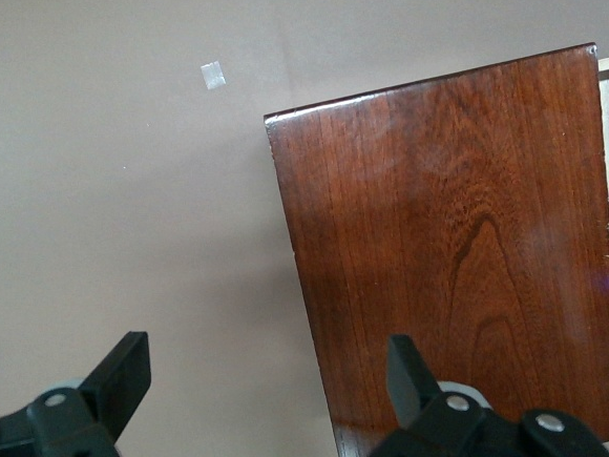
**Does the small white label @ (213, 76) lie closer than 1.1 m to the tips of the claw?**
yes

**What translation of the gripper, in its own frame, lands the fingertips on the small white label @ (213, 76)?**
0.069 m left, 0.199 m up and 0.369 m forward

